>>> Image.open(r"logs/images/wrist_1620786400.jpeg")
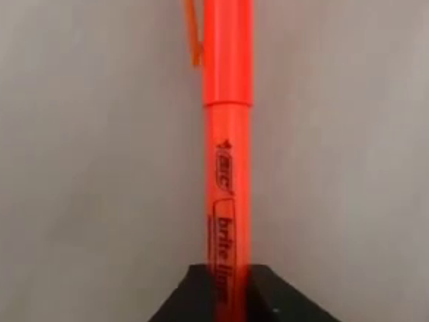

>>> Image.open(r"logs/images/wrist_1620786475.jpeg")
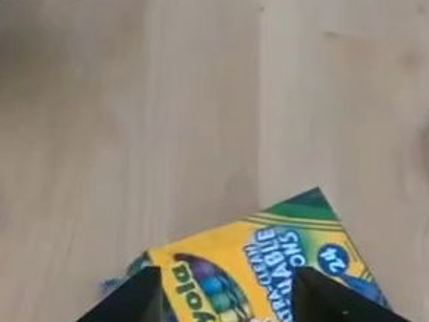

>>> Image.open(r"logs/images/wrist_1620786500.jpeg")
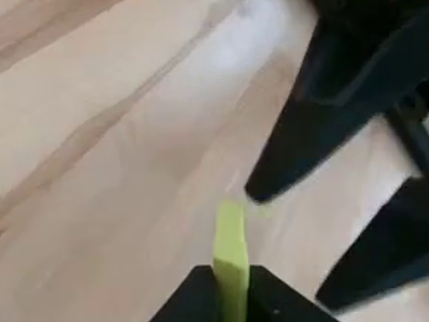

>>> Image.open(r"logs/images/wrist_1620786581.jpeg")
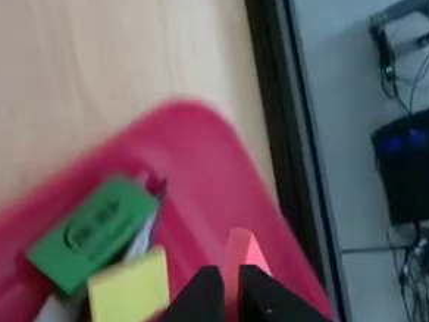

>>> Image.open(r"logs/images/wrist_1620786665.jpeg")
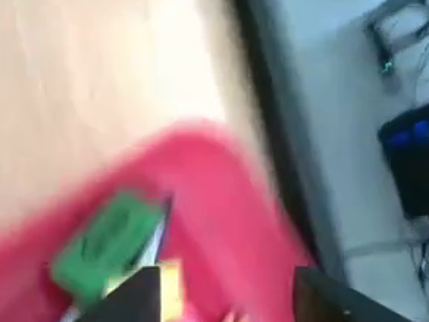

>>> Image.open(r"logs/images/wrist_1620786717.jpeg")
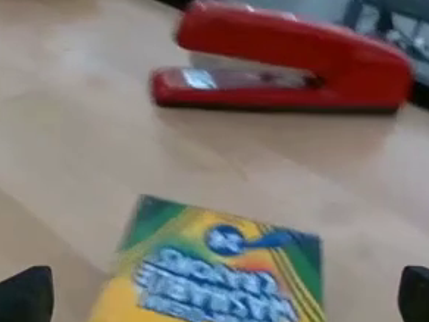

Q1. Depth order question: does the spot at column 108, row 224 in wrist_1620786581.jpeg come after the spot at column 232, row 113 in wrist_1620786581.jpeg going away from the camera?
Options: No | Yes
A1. No

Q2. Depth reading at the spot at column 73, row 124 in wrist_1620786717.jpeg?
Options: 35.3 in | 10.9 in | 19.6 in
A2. 10.9 in

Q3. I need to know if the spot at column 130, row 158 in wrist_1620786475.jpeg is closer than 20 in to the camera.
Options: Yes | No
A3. Yes

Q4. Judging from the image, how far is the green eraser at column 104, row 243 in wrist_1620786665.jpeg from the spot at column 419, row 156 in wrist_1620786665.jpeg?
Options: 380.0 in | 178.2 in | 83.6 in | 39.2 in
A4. 83.6 in

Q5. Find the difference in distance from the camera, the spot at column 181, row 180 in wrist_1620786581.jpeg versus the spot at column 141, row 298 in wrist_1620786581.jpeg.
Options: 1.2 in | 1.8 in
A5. 1.2 in

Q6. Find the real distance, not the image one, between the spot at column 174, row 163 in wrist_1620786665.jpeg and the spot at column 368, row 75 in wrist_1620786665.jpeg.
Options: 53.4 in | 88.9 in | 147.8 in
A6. 88.9 in

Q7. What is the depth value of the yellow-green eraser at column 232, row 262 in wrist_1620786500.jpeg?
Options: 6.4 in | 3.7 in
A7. 3.7 in

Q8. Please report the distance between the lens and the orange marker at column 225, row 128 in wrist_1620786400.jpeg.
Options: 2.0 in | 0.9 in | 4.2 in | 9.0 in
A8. 4.2 in

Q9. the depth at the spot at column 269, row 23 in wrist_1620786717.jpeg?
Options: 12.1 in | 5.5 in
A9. 12.1 in

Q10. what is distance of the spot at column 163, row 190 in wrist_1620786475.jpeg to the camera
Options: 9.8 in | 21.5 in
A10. 9.8 in

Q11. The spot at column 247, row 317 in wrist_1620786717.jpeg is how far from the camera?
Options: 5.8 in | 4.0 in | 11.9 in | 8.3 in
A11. 5.8 in

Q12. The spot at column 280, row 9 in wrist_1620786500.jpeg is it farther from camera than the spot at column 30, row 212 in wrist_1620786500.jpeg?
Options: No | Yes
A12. Yes

